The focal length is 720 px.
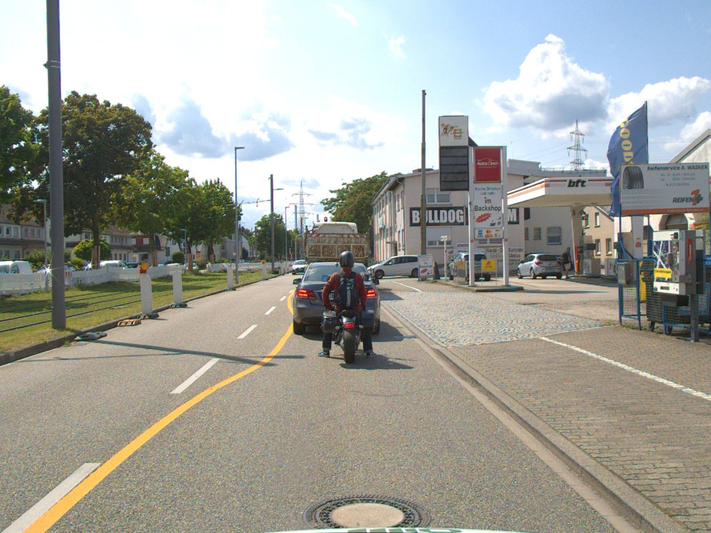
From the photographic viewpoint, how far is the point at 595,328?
47.3 ft

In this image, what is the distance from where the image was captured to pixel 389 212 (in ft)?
231

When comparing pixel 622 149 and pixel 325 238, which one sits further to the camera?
pixel 325 238

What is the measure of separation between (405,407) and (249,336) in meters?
7.77

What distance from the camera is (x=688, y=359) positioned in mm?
9760

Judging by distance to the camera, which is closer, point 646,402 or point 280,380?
point 646,402

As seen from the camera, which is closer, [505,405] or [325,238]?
[505,405]

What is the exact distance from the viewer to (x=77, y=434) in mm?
6568

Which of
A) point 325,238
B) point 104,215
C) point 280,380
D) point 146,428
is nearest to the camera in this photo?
point 146,428

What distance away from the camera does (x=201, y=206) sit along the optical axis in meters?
79.4

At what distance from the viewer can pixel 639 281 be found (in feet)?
45.5

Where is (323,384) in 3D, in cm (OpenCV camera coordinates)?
(-40, 141, 902)

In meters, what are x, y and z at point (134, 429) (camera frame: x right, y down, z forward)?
(-2.02, 1.42, 6.61)

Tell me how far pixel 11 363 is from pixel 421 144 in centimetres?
3369

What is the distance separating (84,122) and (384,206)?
1402 inches

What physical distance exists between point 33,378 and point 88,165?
3628cm

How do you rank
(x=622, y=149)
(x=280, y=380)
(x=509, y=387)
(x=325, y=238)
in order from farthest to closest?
(x=325, y=238) → (x=622, y=149) → (x=280, y=380) → (x=509, y=387)

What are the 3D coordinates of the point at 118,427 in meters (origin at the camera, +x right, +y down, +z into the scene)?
(-2.21, 1.43, 6.75)

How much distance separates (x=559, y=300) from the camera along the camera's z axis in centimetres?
2390

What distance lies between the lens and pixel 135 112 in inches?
1934

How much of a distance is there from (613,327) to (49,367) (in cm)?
1045

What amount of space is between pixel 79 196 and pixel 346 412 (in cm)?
4086

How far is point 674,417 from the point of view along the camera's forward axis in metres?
6.60
